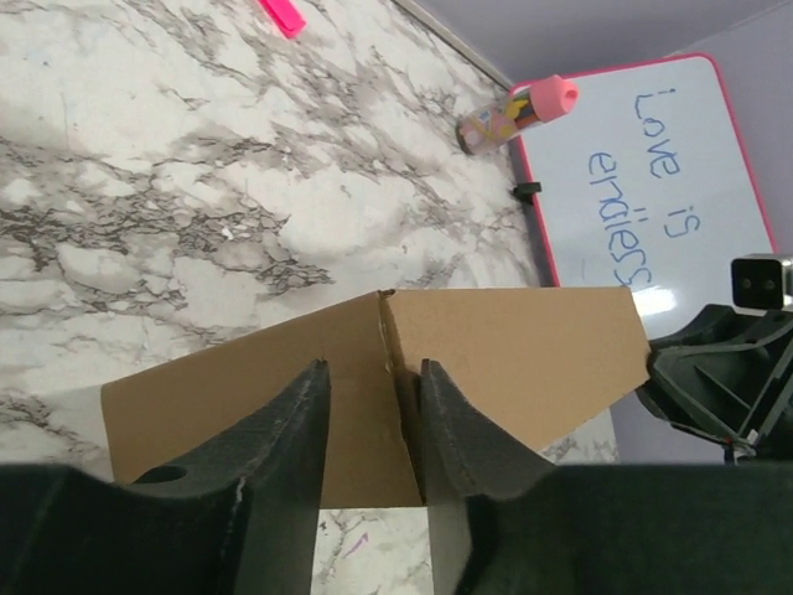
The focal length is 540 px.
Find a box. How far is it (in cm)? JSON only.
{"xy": [542, 350], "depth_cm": 21.9}
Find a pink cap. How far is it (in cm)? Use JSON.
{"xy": [553, 92], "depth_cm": 54.6}
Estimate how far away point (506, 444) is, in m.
0.09
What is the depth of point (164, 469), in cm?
7.6
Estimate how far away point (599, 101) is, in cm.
71.7
